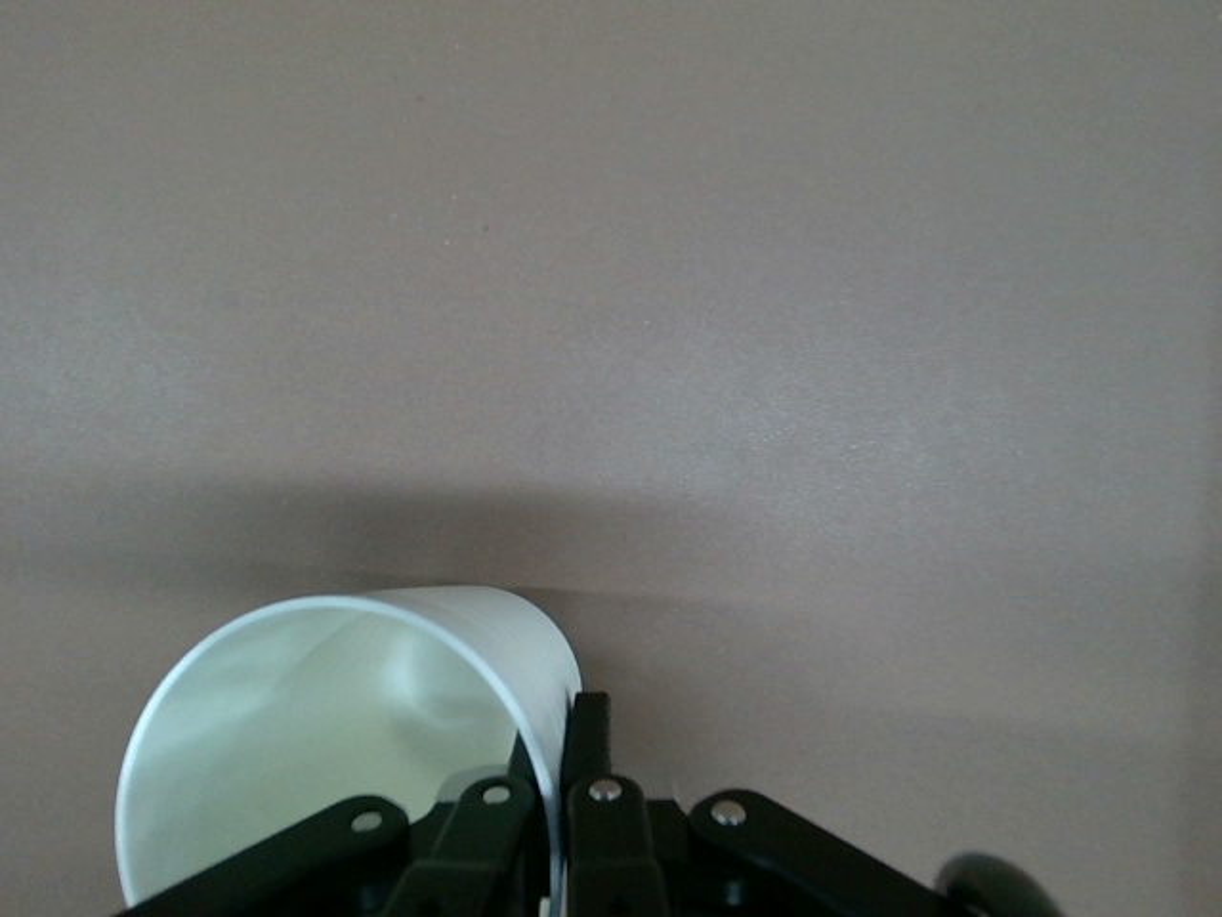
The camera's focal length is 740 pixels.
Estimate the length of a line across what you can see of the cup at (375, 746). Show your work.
Physical size ≈ 7.7 cm
Endpoints: (130, 742), (561, 750)
Size in pixels = √((561 - 130)² + (750 - 742)²) = 431 px
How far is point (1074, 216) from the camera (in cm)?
20.3
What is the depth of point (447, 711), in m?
0.21
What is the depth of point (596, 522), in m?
0.20
